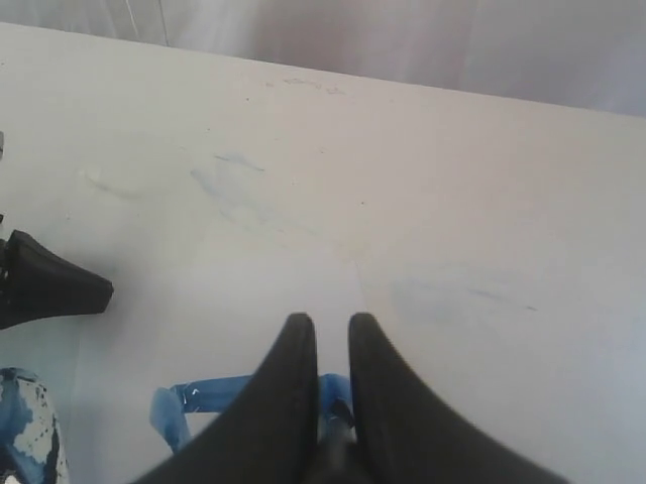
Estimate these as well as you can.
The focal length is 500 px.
Operator: what depth is pixel (478, 441) at
Use metres. Roughly is fine.
Robot: Roughly 0.07 m.
Operator: Pixel (458, 295) is how far from the camera (metres)? Roughly is fine.
Robot: Roughly 0.39 m.
Operator: How far does pixel (595, 368) lie from the point of view of this shot (metres)? Roughly is fine.
Robot: Roughly 0.36 m.
Operator: What is the depth value of pixel (210, 331) (metres)? Roughly is fine.
Robot: Roughly 0.37 m.
